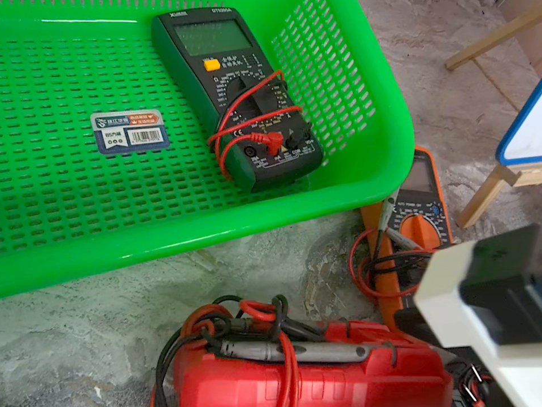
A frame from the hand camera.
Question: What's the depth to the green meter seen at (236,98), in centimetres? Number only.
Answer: 31.1

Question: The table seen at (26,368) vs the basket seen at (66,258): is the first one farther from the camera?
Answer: Yes.

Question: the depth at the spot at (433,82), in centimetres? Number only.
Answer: 49.6

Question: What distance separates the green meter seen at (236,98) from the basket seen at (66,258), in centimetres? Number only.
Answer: 18.4

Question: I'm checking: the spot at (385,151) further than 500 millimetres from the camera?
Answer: No.

